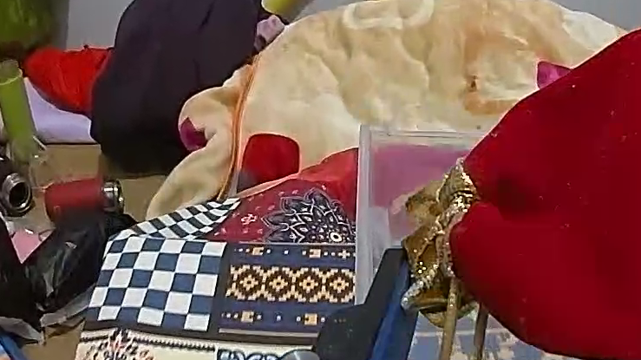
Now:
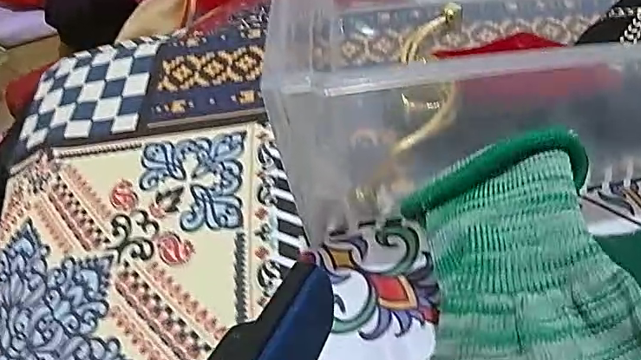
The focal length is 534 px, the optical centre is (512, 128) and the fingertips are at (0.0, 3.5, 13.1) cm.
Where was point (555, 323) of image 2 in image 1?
out of view
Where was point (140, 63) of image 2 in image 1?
[208, 262]
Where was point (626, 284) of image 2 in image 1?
out of view
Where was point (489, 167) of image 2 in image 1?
out of view
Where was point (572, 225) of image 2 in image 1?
out of view
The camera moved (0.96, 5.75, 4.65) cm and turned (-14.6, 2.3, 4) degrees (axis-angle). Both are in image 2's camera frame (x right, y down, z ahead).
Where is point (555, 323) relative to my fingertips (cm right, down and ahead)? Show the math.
Match in image 1: out of view, so can't triangulate
Depth ~ 11.4 cm
Right of the camera ~ 1.0 cm
Down from the camera ~ 4.4 cm
From the fingertips = (right, down, depth) - fingertips = (1.0, 4.4, 11.4) - (0.0, 3.5, 13.1) = (1.0, 0.9, -1.7) cm
If I closed now, would that point be between the fingertips? yes
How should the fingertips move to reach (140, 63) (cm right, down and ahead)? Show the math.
Match in image 1: (208, 262)
Lens distortion: too large to triangulate
Depth ~ 23.4 cm
Right of the camera ~ -20.0 cm
Down from the camera ~ -3.5 cm
From the fingertips = (right, down, depth) - fingertips = (-20.0, -3.5, 23.4) - (0.0, 3.5, 13.1) = (-20.0, -7.0, 10.3) cm
If I closed now, would that point be between the fingertips? no
